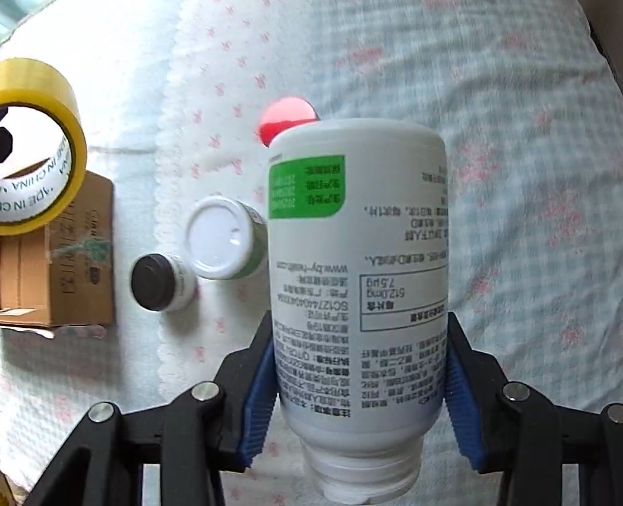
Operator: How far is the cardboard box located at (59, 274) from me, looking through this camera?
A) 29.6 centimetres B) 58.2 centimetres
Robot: A)
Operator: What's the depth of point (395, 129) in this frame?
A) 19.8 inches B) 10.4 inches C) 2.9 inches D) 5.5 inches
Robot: C)
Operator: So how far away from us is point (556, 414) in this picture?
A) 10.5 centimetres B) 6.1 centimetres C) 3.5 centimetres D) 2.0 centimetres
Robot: B)
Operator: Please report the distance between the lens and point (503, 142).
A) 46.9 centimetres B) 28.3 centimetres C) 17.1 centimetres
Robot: B)
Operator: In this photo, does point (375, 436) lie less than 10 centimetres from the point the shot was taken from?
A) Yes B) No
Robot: A)
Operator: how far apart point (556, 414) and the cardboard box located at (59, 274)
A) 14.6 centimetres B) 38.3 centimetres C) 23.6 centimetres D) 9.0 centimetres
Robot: B)
